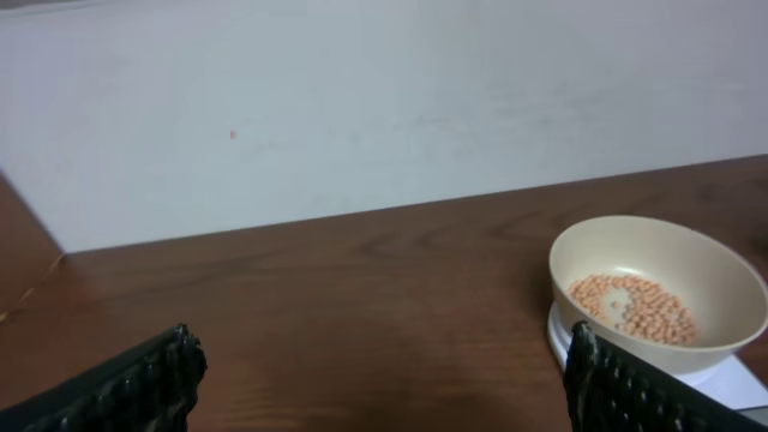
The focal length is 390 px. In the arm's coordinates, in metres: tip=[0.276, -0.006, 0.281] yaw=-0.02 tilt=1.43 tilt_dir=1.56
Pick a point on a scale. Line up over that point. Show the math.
Scale: pixel (726, 382)
Where the gripper would land: below the picture
Error right in the picture ~ 0.270 m
Error up in the picture ~ 0.140 m
Picture right, in the arm's axes = (cos(yaw), sin(yaw)) = (cos(-0.02), sin(-0.02)) = (1.000, -0.020)
Picture up, in the arm's axes = (-sin(yaw), cos(yaw)) = (0.020, 1.000)
Move = error right * picture right + error up * picture up = 0.270 * (1.000, -0.020) + 0.140 * (0.020, 1.000) = (0.273, 0.135) m
Target = tip + move = (0.276, -0.006) + (0.273, 0.135) = (0.549, 0.129) m
Length of the move = sqrt(0.273**2 + 0.135**2) = 0.305 m
Lined up before moving (within 0.02 m)? 0.305 >= 0.02, so no
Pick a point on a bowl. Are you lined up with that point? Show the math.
Bowl: pixel (646, 247)
Where the gripper would land: below the picture
Error right in the picture ~ 0.252 m
Error up in the picture ~ 0.259 m
Picture right, in the arm's axes = (cos(yaw), sin(yaw)) = (cos(-0.02), sin(-0.02)) = (1.000, -0.020)
Picture up, in the arm's axes = (-sin(yaw), cos(yaw)) = (0.020, 1.000)
Move = error right * picture right + error up * picture up = 0.252 * (1.000, -0.020) + 0.259 * (0.020, 1.000) = (0.257, 0.254) m
Target = tip + move = (0.276, -0.006) + (0.257, 0.254) = (0.533, 0.248) m
Length of the move = sqrt(0.257**2 + 0.254**2) = 0.361 m
Lined up (within 0.02 m)? 0.361 >= 0.02, so no
